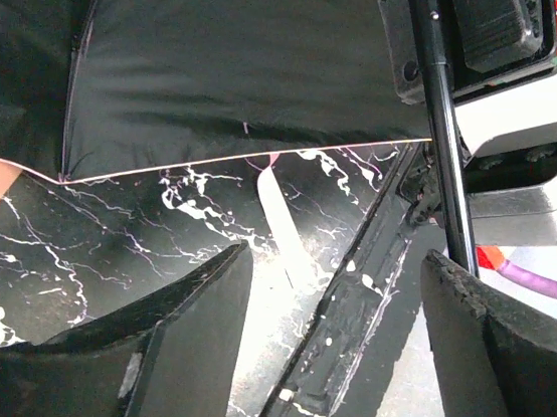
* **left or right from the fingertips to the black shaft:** Right.
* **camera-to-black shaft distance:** 132 millimeters.
